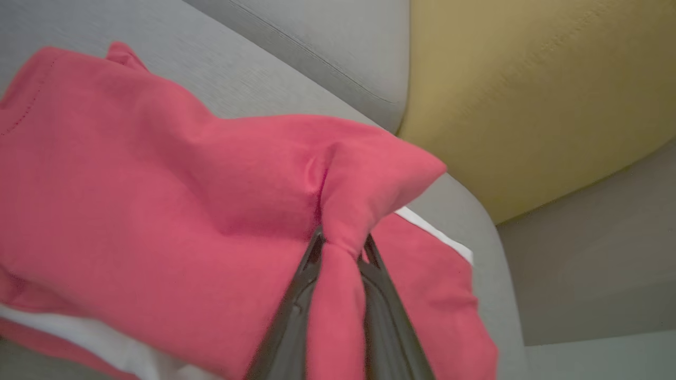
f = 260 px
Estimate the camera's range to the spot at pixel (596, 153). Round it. about 39 cm
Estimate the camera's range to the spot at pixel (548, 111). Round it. about 36 cm
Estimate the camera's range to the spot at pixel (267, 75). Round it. about 27 cm
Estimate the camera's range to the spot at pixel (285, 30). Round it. about 40 cm
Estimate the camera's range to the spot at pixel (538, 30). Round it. about 33 cm
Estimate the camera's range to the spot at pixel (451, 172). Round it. about 47 cm
